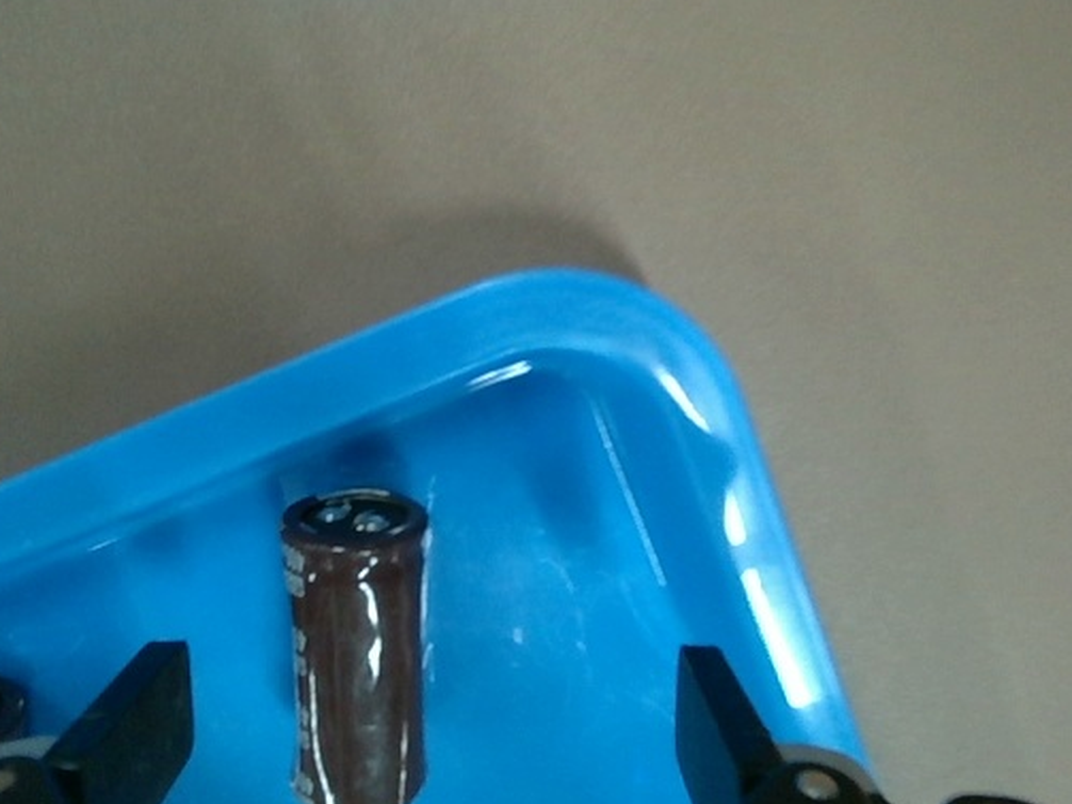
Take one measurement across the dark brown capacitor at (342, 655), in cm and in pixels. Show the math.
Physical size ~ 2.4 cm
Opposite edges: (295, 655), (420, 655)
Apparent size = 420 - 295 = 125 px
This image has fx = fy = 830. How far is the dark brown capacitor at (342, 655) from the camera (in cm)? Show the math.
Distance = focal length * physical size / apparent size = 830 * 2.4 / 125 = 15.9 cm
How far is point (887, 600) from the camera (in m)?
0.19
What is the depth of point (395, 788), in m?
0.17
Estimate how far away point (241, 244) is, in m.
0.17
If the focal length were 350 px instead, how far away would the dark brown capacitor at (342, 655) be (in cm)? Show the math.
Distance = focal length * physical size / apparent size = 350 * 2.4 / 125 = 6.7 cm
